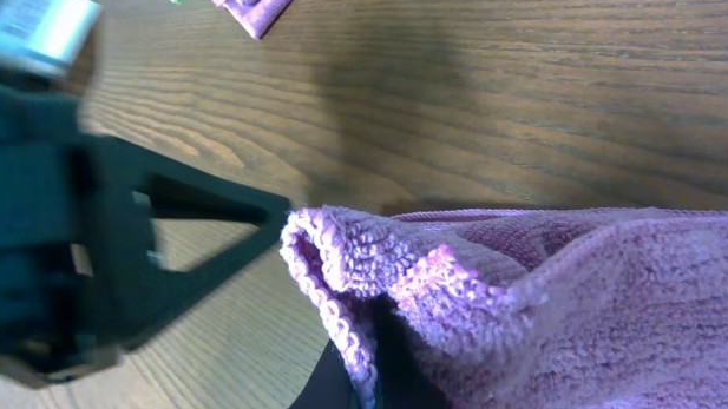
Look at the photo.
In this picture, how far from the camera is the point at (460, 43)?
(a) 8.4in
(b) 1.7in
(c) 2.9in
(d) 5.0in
a
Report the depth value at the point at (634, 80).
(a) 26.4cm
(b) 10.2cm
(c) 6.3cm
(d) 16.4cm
d
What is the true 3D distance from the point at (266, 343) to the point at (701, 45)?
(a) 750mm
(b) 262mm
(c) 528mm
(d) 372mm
b
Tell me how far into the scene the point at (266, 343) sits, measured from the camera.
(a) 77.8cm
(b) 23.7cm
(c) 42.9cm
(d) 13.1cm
b
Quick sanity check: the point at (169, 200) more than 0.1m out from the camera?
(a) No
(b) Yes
b
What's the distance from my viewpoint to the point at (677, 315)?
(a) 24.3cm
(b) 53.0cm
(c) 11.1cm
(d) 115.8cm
c
